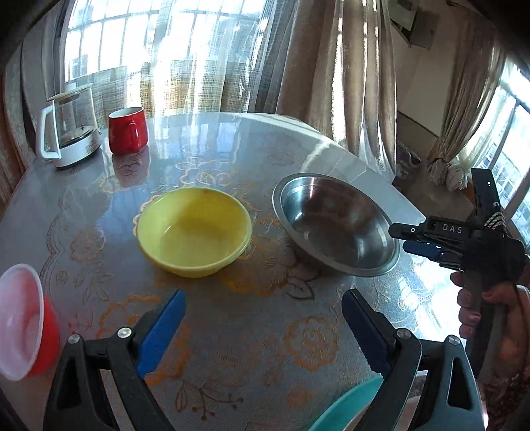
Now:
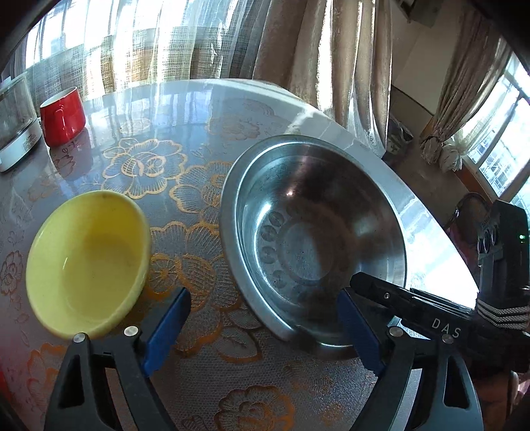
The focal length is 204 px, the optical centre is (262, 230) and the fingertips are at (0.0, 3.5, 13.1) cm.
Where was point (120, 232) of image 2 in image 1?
[214, 217]
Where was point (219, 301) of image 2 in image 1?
[285, 262]
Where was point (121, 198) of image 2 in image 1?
[220, 193]
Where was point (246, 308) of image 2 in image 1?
[302, 267]
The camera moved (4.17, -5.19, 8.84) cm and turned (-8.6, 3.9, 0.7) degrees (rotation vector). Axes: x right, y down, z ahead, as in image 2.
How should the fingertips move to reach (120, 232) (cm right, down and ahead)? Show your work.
Match in image 1: (214, 217)
Lens distortion: too large to triangulate
Estimated depth ≈ 13.6 cm
Right of the camera ≈ -11.6 cm
Down from the camera ≈ 0.2 cm
From the fingertips = (right, down, depth) - fingertips = (-11.6, 0.2, 13.6) - (0.0, 3.5, 13.1) = (-11.6, -3.3, 0.5) cm
If I closed now, would that point be between the fingertips? no
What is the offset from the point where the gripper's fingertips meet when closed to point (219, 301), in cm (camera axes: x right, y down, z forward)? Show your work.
Match in image 1: (285, 262)
Lens distortion: small
Without the rotation = (285, 262) rotated by (8.6, -3.9, -0.7) degrees = (271, 231)
Disparity in y = 231 - 301 = -70 px
Pixels from centre = 231 - 230 = 1 px
Depth = (focal length × move down - pixels from centre × move ahead) / disparity = (204 × (-5.19) - 1 × 8.84) / (-70) = (-1058.76 - 8.84) / (-70) = -1067.6 / (-70) = 15.3 cm
Right of the camera ≈ -3.5 cm
Down from the camera ≈ 5.7 cm
From the fingertips = (right, down, depth) - fingertips = (-3.5, 5.7, 15.3) - (0.0, 3.5, 13.1) = (-3.5, 2.2, 2.2) cm
If I closed now, would that point be between the fingertips? no
